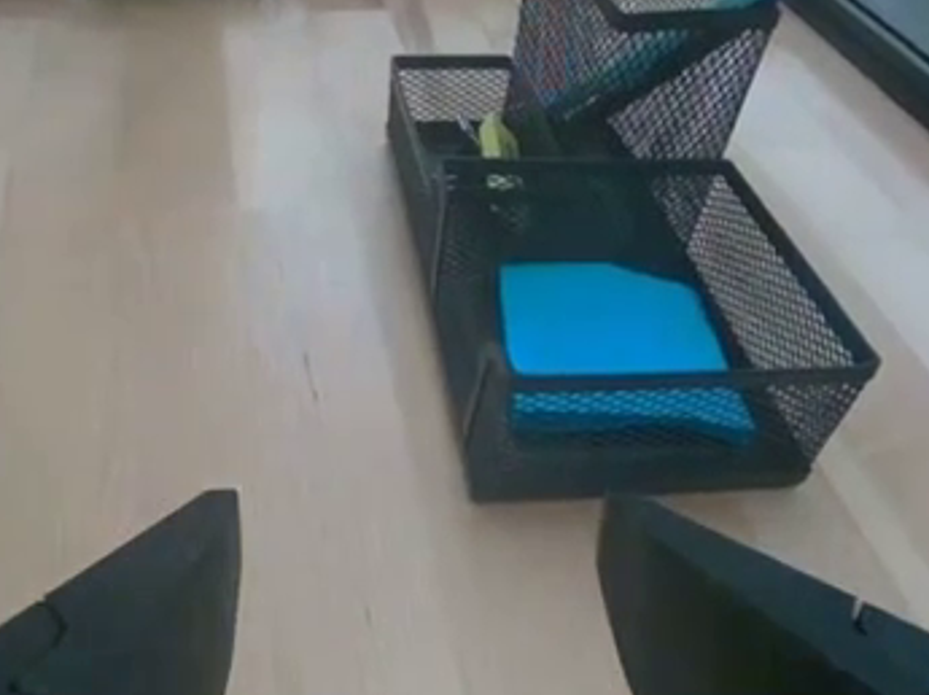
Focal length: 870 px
Is the organizer at 634,321 at a distance of less than 0.29 m from the tips of the gripper fingers? yes
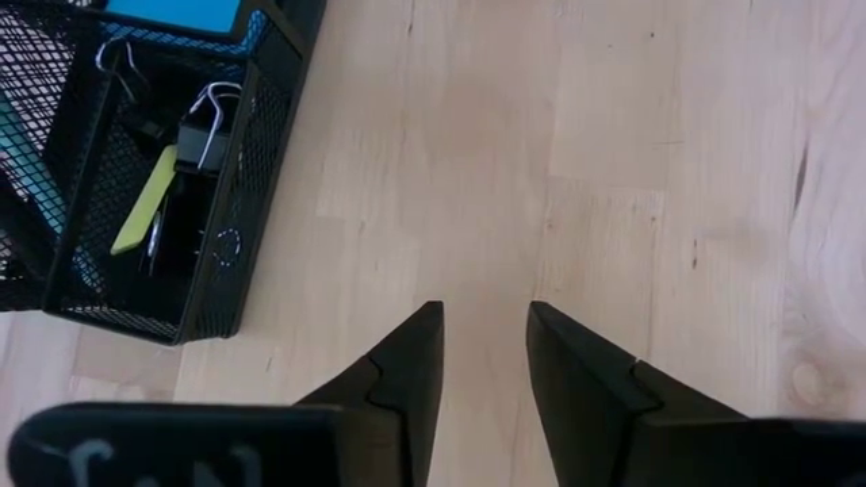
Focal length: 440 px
Is the organizer at 217,257 at a distance of less than 0.2 m from the tips of the gripper fingers? yes
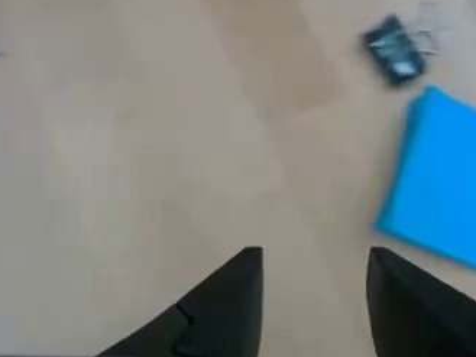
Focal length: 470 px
Is the clip at 394,51 at a distance of less than 0.07 m from the tips of the gripper fingers? no
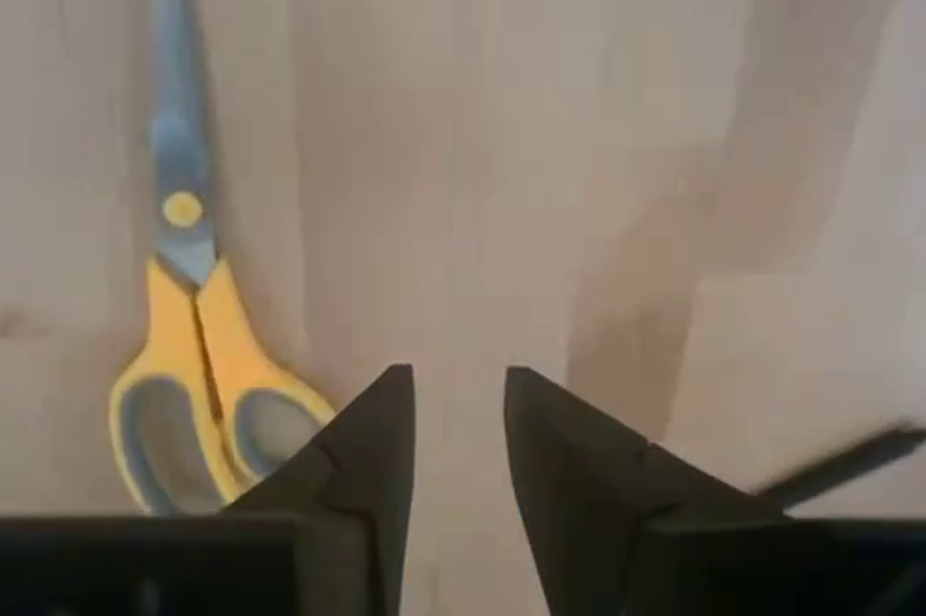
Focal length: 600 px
Is the yellow-handled scissors at 196,312 at a distance of less than 0.2 m from the tips of the gripper fingers? yes
